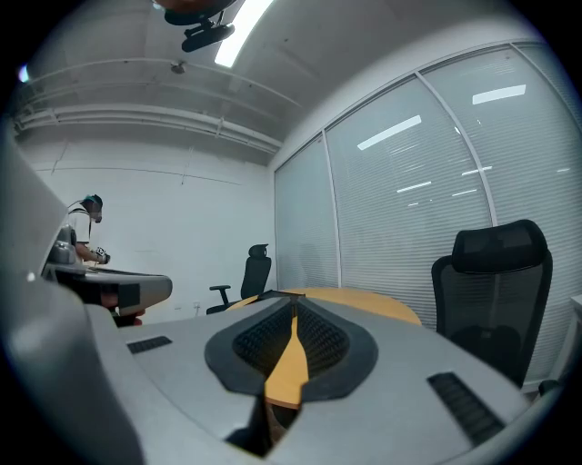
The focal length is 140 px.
depth at pixel [246, 225]: 2.04 m
pixel [216, 242] z distance from camera: 1.76 m
depth to pixel [250, 232]: 2.04 m
